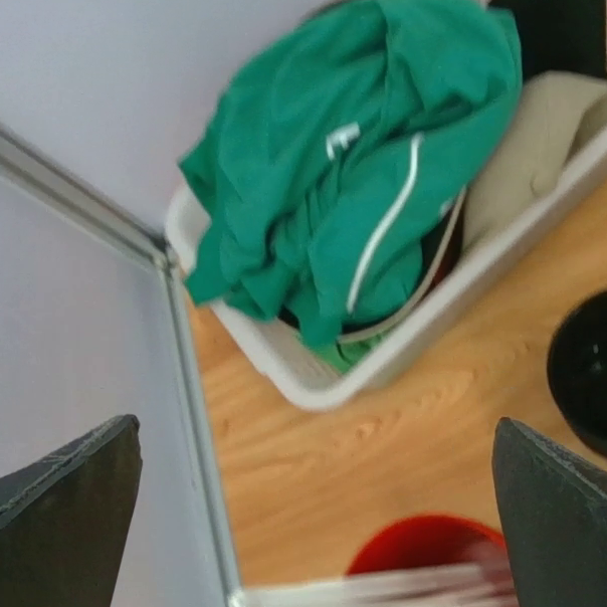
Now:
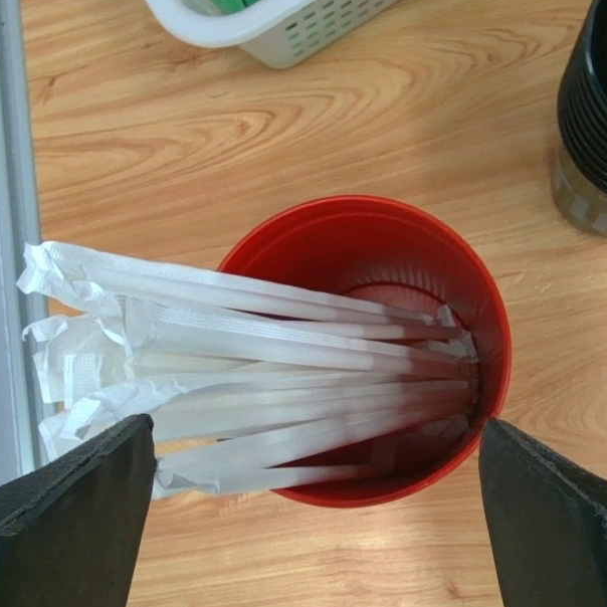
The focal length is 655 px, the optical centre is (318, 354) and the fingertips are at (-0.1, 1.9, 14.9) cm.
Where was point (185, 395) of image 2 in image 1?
out of view
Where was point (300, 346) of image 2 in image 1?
out of view
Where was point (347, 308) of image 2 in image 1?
[445, 577]
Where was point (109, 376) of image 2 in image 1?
out of view
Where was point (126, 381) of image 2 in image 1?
out of view
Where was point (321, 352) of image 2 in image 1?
out of view
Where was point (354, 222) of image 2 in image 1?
[439, 523]
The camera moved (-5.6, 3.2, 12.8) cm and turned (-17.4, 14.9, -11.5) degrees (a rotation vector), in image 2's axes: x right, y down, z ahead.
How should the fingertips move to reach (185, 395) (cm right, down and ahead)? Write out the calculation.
Match in image 1: out of view, so can't triangulate
Depth by eye: about 18.2 cm
Right of the camera = (x - centre x) * depth / focal length = (185 - 318) * 18.2 / 655 = -3.7 cm
Down from the camera = (y - centre y) * depth / focal length = (395 - 354) * 18.2 / 655 = 1.1 cm
Offset = (right, down, depth) - fingertips = (-3.7, 1.1, 18.2) - (-0.1, 1.9, 14.9) = (-3.6, -0.8, 3.3) cm
Between the fingers? no
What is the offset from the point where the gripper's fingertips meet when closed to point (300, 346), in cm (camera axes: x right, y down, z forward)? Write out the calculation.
Match in image 1: out of view, so can't triangulate
Depth by eye: about 21.8 cm
Right of the camera = (x - centre x) * depth / focal length = (300 - 318) * 21.8 / 655 = -0.6 cm
Down from the camera = (y - centre y) * depth / focal length = (346 - 354) * 21.8 / 655 = -0.3 cm
Offset = (right, down, depth) - fingertips = (-0.6, -0.3, 21.8) - (-0.1, 1.9, 14.9) = (-0.5, -2.2, 6.9) cm
Between the fingers? no
